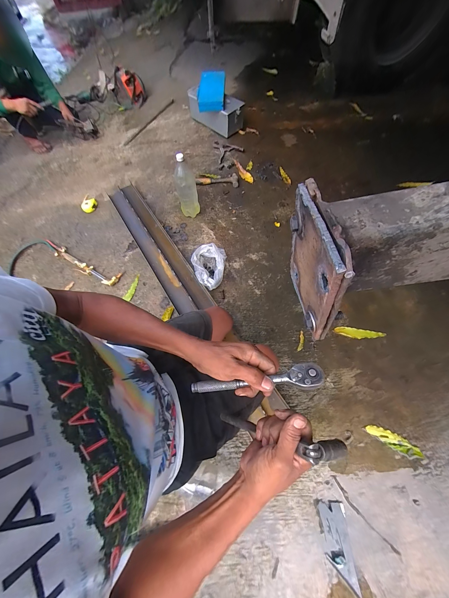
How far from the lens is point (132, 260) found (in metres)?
0.990

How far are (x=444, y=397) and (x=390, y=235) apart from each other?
911mm

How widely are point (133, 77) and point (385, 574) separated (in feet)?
7.772

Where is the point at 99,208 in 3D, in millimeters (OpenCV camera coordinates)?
(-681, -496, 1172)

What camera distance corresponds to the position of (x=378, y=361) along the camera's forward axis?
0.791 meters

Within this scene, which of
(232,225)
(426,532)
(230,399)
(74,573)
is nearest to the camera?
(74,573)

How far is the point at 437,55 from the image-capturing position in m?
1.235

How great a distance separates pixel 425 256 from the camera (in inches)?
7.95

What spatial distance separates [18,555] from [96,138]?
6.045 ft

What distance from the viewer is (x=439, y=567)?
567 millimetres

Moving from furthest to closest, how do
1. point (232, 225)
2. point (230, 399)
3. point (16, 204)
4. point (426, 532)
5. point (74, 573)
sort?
point (16, 204)
point (232, 225)
point (426, 532)
point (230, 399)
point (74, 573)

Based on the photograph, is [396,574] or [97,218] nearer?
[396,574]

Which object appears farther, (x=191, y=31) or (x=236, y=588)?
(x=191, y=31)

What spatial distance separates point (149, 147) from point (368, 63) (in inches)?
54.98

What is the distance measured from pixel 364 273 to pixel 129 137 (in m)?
1.671

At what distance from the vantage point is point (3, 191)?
133.5cm

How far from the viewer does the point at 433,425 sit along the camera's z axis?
2.287ft

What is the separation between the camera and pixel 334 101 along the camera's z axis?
140.7cm

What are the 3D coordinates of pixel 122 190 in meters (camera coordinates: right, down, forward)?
(-0.538, -0.574, 1.138)

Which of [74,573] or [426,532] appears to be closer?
[74,573]

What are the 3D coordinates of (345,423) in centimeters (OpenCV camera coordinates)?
(40.0, 41.0, 70.9)

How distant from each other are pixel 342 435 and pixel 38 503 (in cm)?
80.1

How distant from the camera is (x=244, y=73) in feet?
4.864
